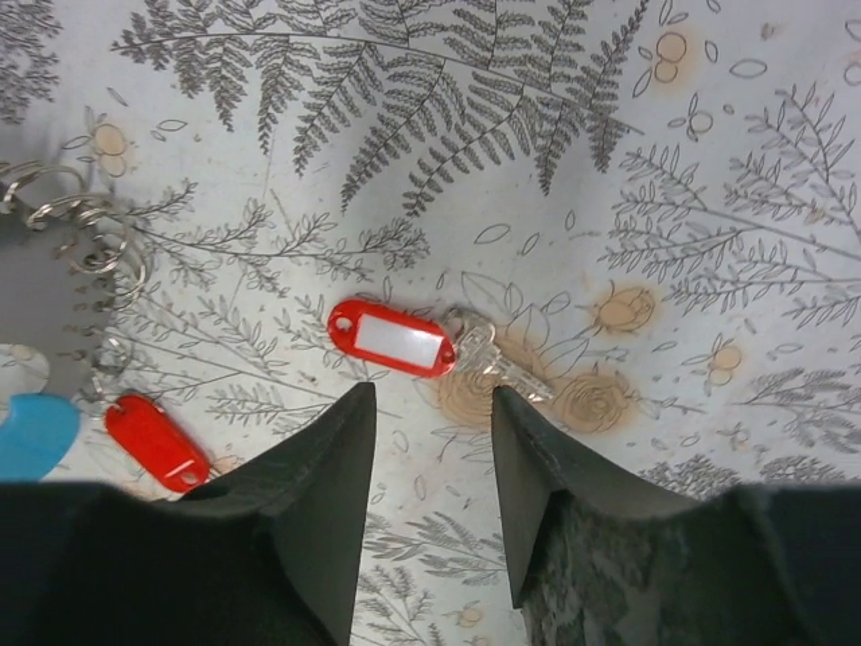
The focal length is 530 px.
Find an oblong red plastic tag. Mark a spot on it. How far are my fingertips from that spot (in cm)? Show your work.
Where the fingertips would meet: at (432, 395), depth ≈ 14.9 cm
Oblong red plastic tag: at (381, 335), depth ≈ 19.1 cm
Forward = object depth − fingertip depth = 19.1 − 14.9 = 4.2 cm
Right of the fingertips ≈ -1.9 cm
Down from the fingertips ≈ -1.6 cm
Distance = √(forward² + right² + down²) = √(4.2² + (-1.9)² + (-1.6)²) = 4.9 cm
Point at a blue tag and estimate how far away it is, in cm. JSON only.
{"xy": [41, 427], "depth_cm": 18.4}
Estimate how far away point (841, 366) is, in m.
0.194
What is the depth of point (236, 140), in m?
0.168
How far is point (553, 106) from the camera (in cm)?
16.2
